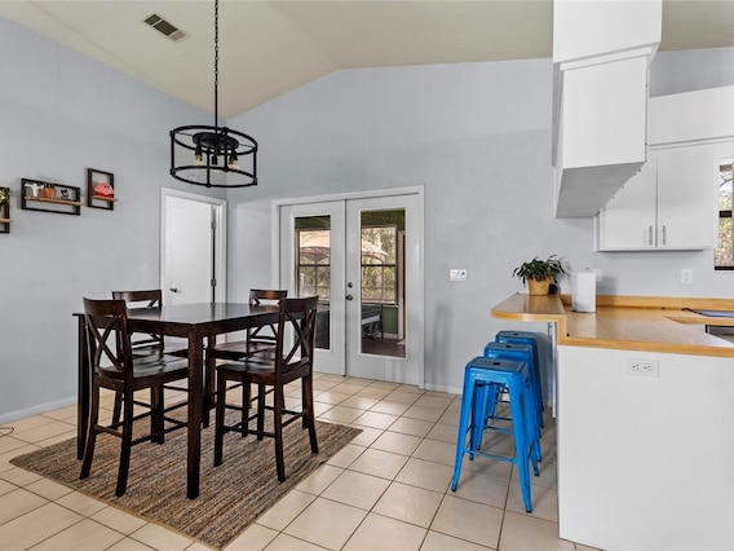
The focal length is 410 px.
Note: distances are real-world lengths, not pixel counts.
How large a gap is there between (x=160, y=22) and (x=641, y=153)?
12.1ft

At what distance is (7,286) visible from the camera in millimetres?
3292

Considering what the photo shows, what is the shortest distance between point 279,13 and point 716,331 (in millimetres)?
4049

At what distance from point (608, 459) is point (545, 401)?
1947 mm

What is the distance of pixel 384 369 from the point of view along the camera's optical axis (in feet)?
14.4

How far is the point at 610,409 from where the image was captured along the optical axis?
1.78 metres

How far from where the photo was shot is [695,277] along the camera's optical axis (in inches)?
123

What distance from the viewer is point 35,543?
6.29ft

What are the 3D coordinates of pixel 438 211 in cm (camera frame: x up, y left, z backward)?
(64, -72, -403)

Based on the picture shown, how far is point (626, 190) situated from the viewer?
3031mm

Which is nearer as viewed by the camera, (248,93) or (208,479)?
(208,479)

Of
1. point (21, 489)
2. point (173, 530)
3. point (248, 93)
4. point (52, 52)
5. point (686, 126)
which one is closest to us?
point (173, 530)

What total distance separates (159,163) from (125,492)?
3351 millimetres

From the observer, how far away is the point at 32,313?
3.46 m

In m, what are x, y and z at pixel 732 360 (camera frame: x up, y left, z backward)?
(-0.35, -1.49, -1.60)

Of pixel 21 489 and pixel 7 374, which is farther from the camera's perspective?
pixel 7 374

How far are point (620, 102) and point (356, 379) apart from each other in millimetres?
3551

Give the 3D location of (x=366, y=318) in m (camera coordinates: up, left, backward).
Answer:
(-0.48, 0.00, -4.51)

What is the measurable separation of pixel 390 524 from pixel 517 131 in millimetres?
3316

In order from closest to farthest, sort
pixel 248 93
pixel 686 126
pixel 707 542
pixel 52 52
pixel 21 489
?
pixel 707 542 < pixel 21 489 < pixel 686 126 < pixel 52 52 < pixel 248 93

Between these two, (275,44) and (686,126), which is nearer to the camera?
(686,126)

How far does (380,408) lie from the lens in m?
3.59

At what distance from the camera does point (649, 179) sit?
2965 mm
